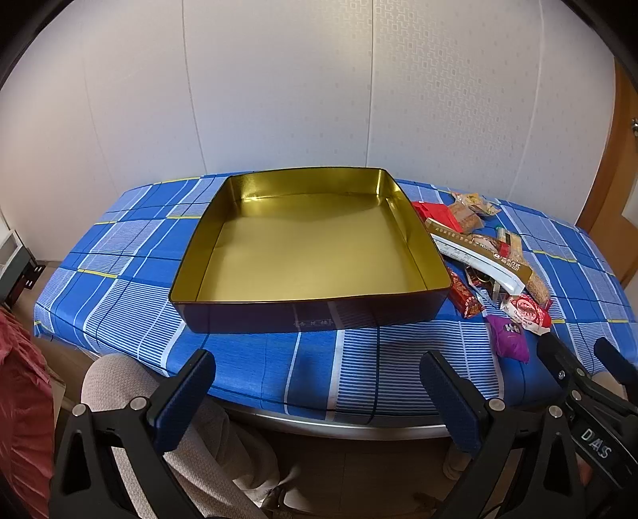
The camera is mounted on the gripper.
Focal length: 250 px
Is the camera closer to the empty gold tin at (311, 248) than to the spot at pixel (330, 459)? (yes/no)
yes

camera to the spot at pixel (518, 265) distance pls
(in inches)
8 inches

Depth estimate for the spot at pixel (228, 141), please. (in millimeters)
475 millimeters

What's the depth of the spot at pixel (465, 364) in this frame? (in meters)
0.20 meters

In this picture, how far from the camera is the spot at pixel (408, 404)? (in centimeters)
18 centimeters

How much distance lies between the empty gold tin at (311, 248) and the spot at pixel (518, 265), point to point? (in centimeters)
26 centimeters

